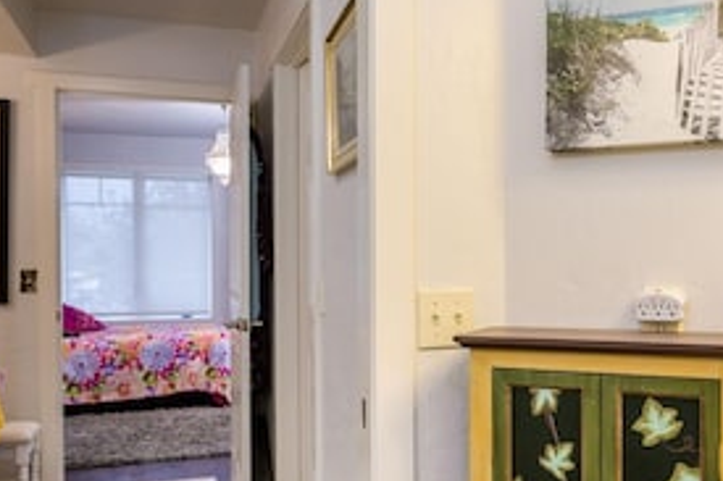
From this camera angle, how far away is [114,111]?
6724 mm

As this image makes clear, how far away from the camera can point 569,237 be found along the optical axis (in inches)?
54.8

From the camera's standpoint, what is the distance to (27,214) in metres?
3.93

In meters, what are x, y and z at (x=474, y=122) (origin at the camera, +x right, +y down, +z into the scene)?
(0.24, -0.24, 1.45)

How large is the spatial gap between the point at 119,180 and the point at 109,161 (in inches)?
8.1

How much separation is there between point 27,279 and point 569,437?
11.1 ft

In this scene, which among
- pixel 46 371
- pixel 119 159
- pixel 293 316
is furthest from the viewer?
pixel 119 159

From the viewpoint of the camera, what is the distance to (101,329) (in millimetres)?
5836

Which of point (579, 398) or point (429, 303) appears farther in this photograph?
point (429, 303)

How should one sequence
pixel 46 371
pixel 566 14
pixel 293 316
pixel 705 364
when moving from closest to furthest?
pixel 705 364 < pixel 566 14 < pixel 293 316 < pixel 46 371

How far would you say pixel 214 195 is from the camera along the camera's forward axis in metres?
7.80

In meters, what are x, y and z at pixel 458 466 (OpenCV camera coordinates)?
(0.20, 0.46, 1.43)

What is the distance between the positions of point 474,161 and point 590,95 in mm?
261

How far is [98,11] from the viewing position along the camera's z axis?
3.93m

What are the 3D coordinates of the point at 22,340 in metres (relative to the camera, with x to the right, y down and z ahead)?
(-1.64, 0.51, 3.88)

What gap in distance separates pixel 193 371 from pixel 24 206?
1892 millimetres

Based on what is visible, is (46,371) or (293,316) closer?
(293,316)

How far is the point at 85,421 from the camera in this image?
5.20 m

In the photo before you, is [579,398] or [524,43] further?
[524,43]

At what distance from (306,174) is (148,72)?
151 cm

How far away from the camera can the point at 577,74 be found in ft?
4.44

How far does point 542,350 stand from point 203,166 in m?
6.95

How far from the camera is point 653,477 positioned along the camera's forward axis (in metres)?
1.08
